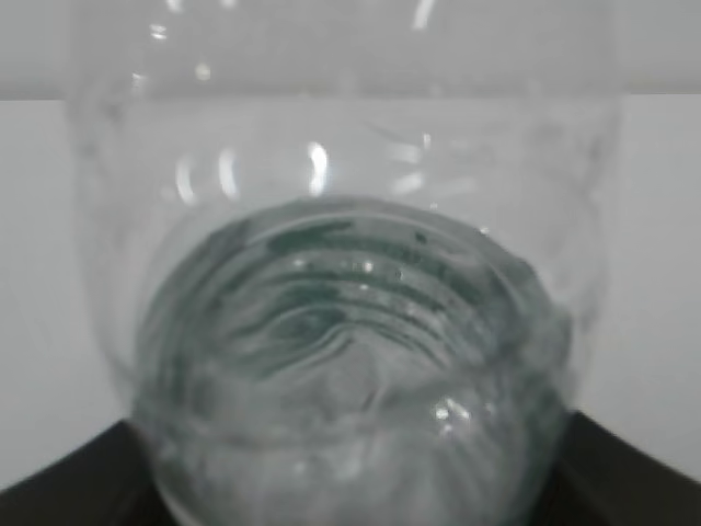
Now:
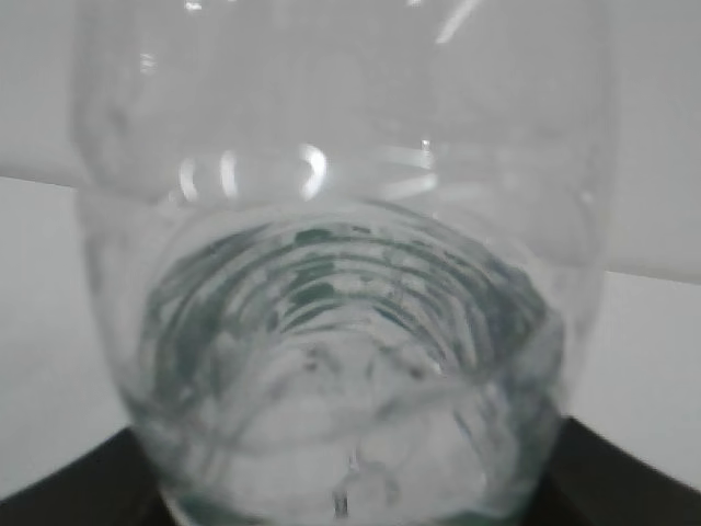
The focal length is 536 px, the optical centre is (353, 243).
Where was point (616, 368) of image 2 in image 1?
[652, 221]
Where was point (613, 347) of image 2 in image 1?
[640, 190]
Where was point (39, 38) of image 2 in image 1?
out of view
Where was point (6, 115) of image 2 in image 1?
out of view
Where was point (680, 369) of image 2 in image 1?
out of view
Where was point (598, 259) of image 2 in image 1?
[590, 72]
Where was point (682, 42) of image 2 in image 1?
out of view
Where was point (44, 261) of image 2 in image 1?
out of view
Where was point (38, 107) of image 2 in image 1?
out of view
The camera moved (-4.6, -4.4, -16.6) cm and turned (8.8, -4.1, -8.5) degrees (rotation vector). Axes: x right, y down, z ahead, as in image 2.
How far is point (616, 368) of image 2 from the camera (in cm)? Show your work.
Same point in image 1: (652, 221)
Lens distortion: small
Corrected for the turn = (652, 221) rotated by (-8.8, 4.1, 8.5) degrees = (702, 354)
Shift in x = 702 − 616 = 86 px
Pixels from centre = 702 − 353 = 349 px
Depth = (focal length × move right − pixels from centre × move ahead) / shift = (536 × (-4.6) − 349 × (-16.6)) / 86 = (-2465.6 − (-5793.4)) / 86 = 3327.8 / 86 = 38.7 cm
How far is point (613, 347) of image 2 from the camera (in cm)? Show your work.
Same point in image 1: (640, 190)
Lens distortion: small
Corrected for the turn = (640, 190) rotated by (-8.8, 4.1, 8.5) degrees = (691, 320)
Shift in x = 691 − 613 = 78 px
Pixels from centre = 691 − 353 = 338 px
Depth = (focal length × move right − pixels from centre × move ahead) / shift = (536 × (-4.6) − 338 × (-16.6)) / 78 = (-2465.6 − (-5610.8)) / 78 = 3145.2 / 78 = 40.3 cm
